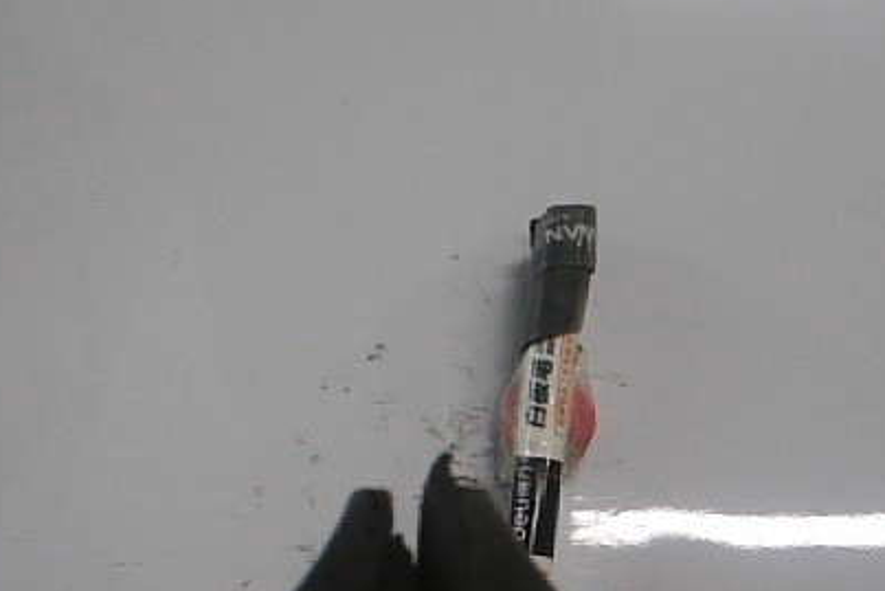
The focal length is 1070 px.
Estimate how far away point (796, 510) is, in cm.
32.8
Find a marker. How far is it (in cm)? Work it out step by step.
Pixel: (547, 407)
Edge pixels: (510, 386), (587, 386)
Size in the image = 587 - 510 = 77 px
Actual size ≈ 2.3 cm
Depth = focal length · actual size / size in the image = 1070 · 2.3 / 77 = 32.0 cm
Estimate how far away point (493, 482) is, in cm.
33.6
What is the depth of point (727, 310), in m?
0.345
